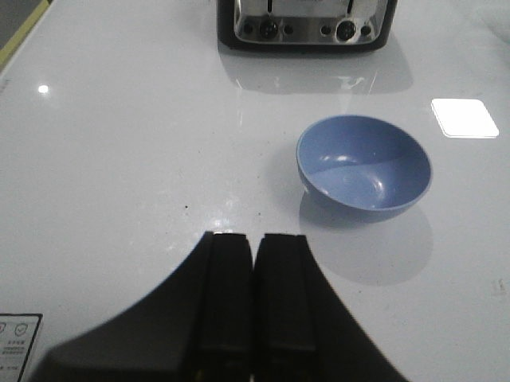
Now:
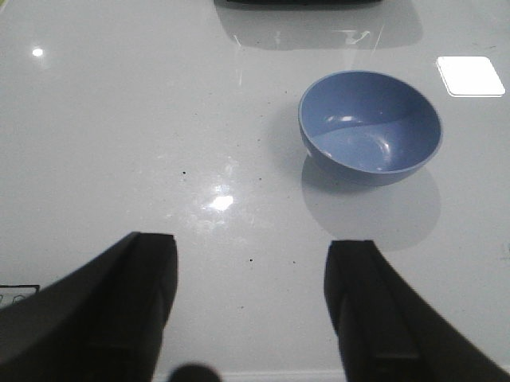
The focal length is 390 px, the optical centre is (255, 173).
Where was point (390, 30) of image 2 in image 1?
[382, 77]
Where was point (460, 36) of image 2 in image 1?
[449, 83]
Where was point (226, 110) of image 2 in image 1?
[228, 148]
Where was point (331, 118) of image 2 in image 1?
[326, 157]
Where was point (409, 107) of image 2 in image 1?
[400, 148]
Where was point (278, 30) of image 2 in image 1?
[278, 76]
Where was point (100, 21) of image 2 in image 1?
[112, 64]
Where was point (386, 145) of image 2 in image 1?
[380, 183]
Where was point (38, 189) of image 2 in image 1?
[45, 221]
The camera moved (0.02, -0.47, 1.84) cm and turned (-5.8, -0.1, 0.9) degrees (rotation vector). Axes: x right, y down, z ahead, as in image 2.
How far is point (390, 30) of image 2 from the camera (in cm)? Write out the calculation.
Same point in image 1: (382, 77)
Lens distortion: small
Corrected for the turn = (382, 77) rotated by (5.8, 0.1, -0.9) degrees = (385, 32)
Shift in x = 385 - 390 = -5 px, too small to triangulate
Depth by eye ≈ 54.8 cm
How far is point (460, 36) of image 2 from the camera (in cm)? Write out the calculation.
Same point in image 1: (449, 83)
Lens distortion: small
Corrected for the turn = (449, 83) rotated by (5.8, 0.1, -0.9) degrees = (454, 37)
Shift in x = 454 - 460 = -6 px, too small to triangulate
Depth by eye ≈ 54.2 cm
